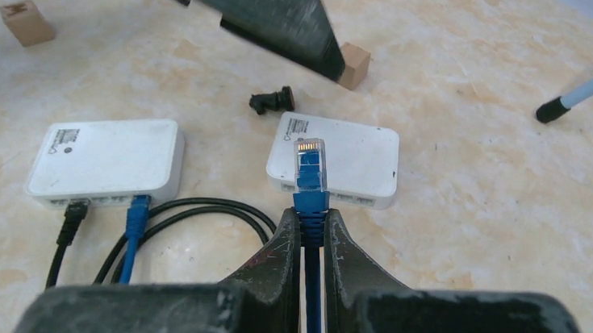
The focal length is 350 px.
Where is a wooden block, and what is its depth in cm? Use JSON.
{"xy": [25, 22], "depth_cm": 34.8}
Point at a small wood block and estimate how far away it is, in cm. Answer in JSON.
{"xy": [357, 57], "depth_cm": 34.1}
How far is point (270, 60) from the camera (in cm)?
37.5
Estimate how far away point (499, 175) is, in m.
0.31
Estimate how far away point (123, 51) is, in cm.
36.8
